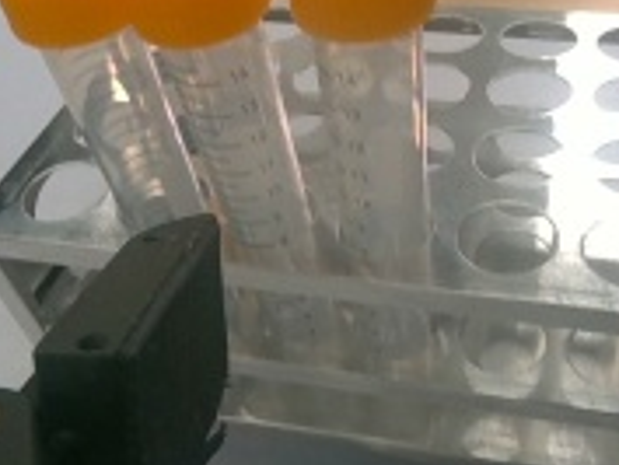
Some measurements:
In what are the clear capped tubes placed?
In a metallic rack

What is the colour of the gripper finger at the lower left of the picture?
Black

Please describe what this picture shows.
The picture shows three clear graduated tubes with orange caps standing in a metallic rack with round holes, with a dark gripper finger in the foreground.

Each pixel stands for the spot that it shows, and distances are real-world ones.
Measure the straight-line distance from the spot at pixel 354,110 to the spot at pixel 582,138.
Close to 63 mm.

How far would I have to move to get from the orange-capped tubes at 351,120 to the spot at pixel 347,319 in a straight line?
Somewhere around 46 mm.

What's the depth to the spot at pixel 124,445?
Maybe 73 mm.

